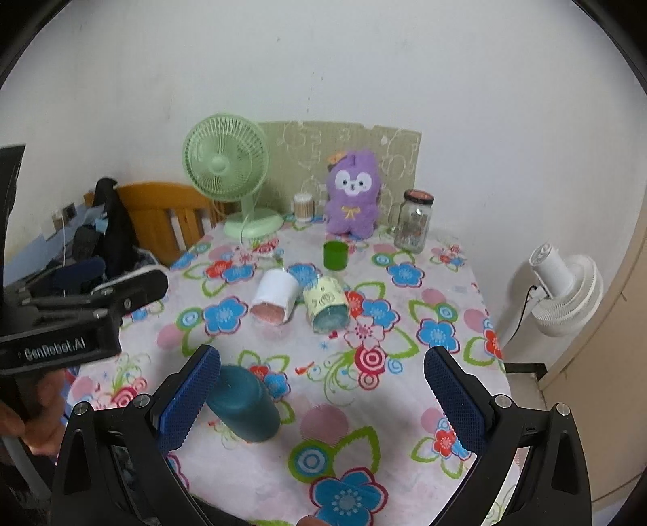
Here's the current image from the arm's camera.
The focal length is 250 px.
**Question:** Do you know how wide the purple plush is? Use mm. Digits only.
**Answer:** 129

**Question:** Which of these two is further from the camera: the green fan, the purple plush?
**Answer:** purple plush

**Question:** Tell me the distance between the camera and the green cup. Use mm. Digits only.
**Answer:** 530

